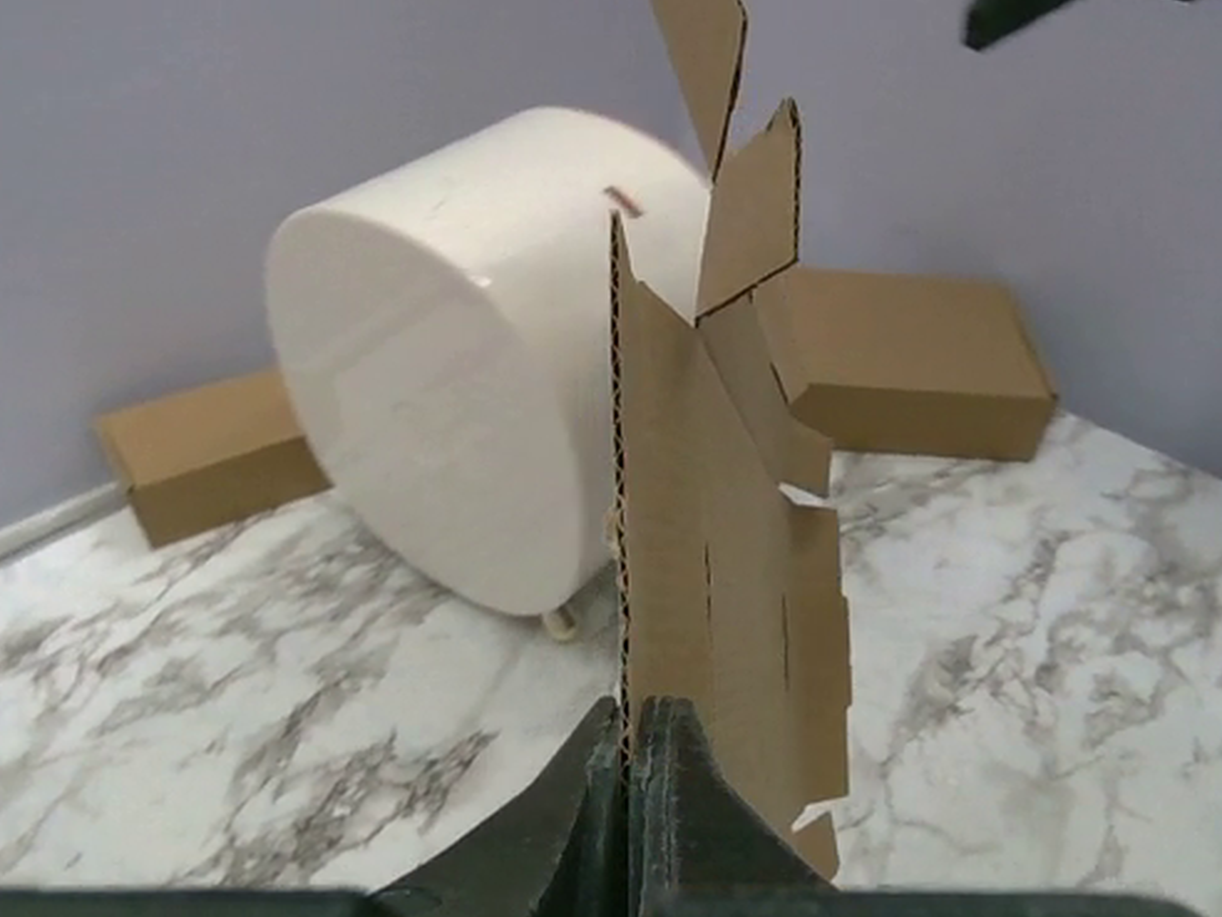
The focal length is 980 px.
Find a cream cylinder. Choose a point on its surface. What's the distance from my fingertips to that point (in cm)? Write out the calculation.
Where the fingertips would meet: at (639, 721), depth ≈ 14.9 cm
Cream cylinder: at (438, 299), depth ≈ 44.5 cm
Ahead = object depth - fingertip depth = 44.5 - 14.9 = 29.6 cm
Right of the fingertips ≈ -10.7 cm
Down from the fingertips ≈ -15.6 cm
Distance = √(ahead² + right² + down²) = √(29.6² + (-10.7)² + (-15.6)²) = 35.1 cm
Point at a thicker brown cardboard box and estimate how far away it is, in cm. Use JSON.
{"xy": [212, 456], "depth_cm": 62.6}
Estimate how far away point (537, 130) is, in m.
0.518
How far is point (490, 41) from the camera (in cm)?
75.5
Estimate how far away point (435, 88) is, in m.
0.738
